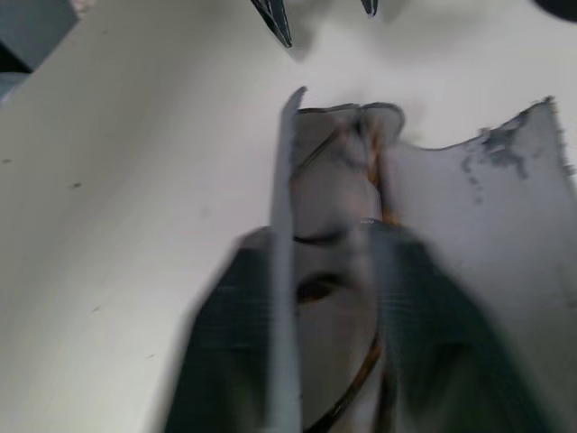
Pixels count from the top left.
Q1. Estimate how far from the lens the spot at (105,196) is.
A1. About 16.3 cm.

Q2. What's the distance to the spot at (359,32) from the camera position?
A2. I'd estimate 20.8 cm.

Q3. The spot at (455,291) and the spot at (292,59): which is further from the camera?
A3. The spot at (292,59), I'd say.

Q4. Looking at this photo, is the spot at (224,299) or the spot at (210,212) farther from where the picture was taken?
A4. The spot at (210,212), it's more distant.

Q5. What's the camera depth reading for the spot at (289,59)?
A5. About 19.6 cm from the camera.

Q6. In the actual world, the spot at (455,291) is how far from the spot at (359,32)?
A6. Best guess: 18.5 cm.

